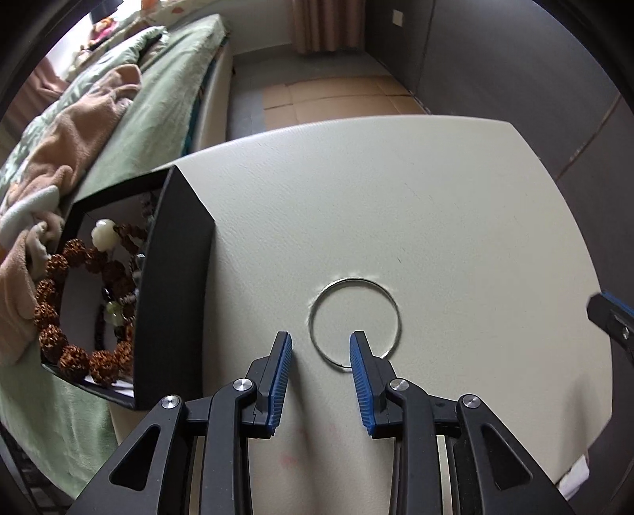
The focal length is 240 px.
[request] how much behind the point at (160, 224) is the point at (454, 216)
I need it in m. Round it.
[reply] My estimate is 0.06 m.
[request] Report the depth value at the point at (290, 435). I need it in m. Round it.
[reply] Its depth is about 0.11 m.
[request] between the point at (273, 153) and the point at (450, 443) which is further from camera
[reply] The point at (273, 153) lies farther out.
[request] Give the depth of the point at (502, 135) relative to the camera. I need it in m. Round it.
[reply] Depth: 0.17 m.
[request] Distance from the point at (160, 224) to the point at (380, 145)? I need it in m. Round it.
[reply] I'd say 0.16 m.
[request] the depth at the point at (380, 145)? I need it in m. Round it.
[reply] It's about 0.17 m away.
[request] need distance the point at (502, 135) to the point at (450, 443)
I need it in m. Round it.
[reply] My estimate is 0.28 m.
